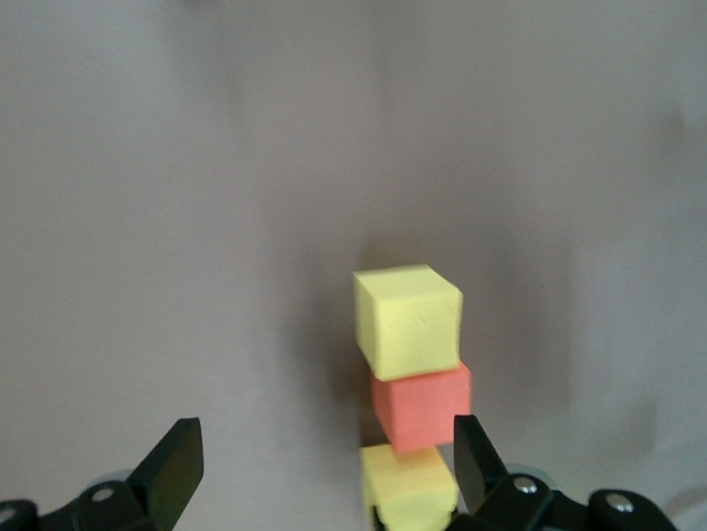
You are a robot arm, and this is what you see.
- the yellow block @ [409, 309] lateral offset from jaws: Right: 47 mm.
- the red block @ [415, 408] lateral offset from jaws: Right: 54 mm.
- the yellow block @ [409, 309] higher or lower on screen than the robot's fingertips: Higher.
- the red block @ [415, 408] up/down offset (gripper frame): Down: 54 mm.
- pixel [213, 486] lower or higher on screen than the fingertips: Lower.
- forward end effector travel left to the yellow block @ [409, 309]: 120 mm.
